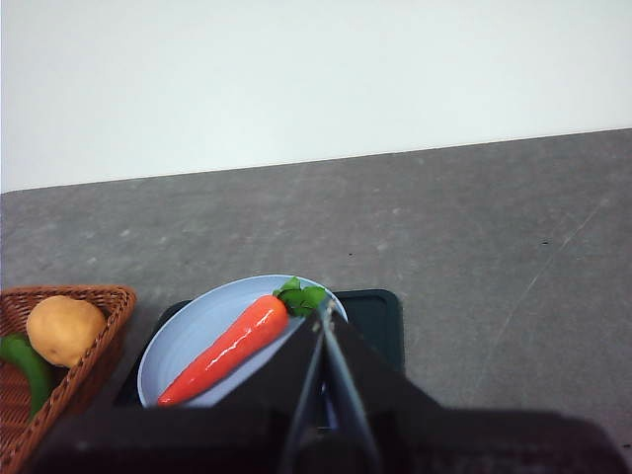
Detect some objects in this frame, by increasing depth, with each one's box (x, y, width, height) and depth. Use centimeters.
brown wicker basket: [0, 285, 135, 189], 37.8 cm
yellow potato: [27, 295, 79, 72], 42.4 cm
orange carrot: [157, 294, 131, 112], 42.7 cm
green chili pepper: [0, 333, 53, 87], 44.6 cm
black tray: [115, 289, 289, 117], 45.7 cm
light blue plate: [137, 275, 165, 132], 46.5 cm

